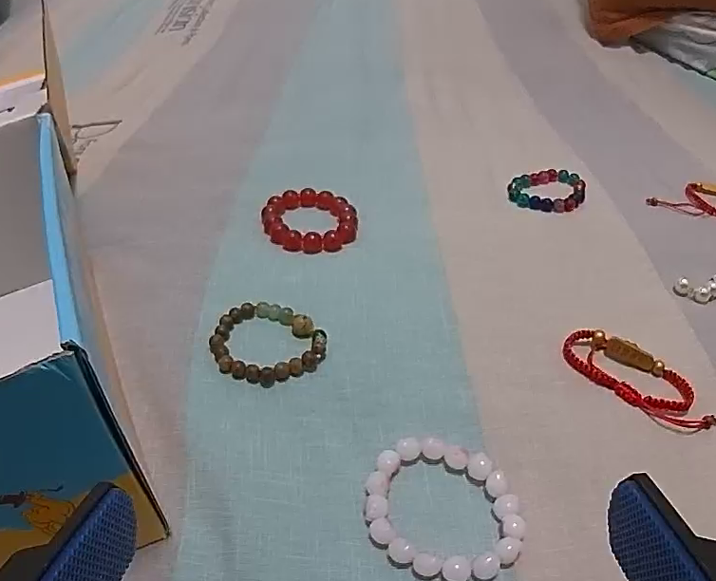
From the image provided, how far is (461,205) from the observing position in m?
0.431

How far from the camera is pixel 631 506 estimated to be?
0.316ft

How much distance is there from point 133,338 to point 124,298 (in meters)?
0.040

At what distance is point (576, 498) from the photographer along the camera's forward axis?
0.777 ft

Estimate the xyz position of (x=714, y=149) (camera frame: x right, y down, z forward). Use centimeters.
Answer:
(39.0, -16.2, 54.5)

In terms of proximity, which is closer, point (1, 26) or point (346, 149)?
point (346, 149)

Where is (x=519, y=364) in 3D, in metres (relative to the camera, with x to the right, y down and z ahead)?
(0.086, 0.038, 0.300)

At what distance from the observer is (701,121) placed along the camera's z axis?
61.5 cm

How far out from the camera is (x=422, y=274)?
363 millimetres

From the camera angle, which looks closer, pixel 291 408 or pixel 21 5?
pixel 291 408

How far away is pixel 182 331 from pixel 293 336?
0.066m

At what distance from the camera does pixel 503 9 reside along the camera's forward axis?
937mm

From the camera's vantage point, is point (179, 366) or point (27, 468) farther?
point (179, 366)

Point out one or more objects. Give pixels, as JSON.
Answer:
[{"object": "pale pink bead bracelet", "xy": [443, 510]}, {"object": "red bead bracelet", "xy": [310, 220]}, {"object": "multicolour bead bracelet", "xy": [545, 190]}, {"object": "green-brown bead bracelet", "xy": [268, 339]}]

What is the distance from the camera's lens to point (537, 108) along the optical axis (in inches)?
24.01

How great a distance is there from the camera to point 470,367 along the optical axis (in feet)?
0.984

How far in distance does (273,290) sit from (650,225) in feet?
0.938

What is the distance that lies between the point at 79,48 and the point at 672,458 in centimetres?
101.7
